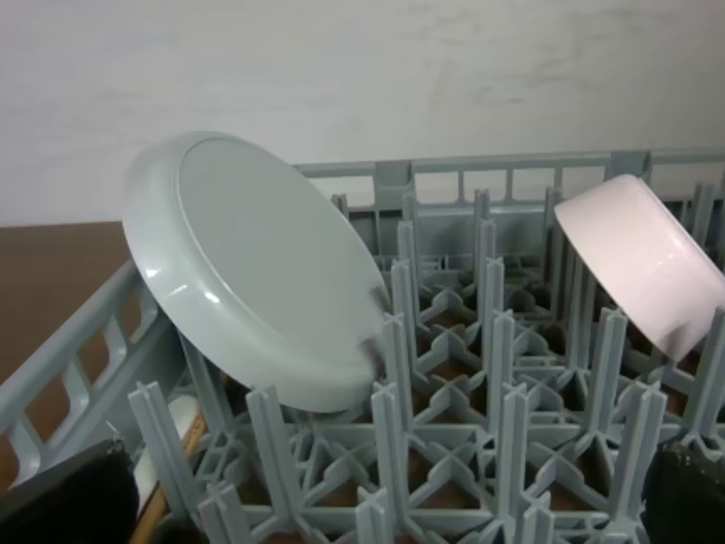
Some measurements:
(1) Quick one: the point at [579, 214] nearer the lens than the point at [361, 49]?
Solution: Yes
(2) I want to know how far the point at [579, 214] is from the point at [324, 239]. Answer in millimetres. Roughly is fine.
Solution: 155 mm
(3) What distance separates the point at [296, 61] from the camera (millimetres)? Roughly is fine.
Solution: 568 mm
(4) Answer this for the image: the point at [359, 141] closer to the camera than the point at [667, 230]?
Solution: No
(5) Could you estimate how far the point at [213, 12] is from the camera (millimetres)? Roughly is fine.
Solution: 553 mm
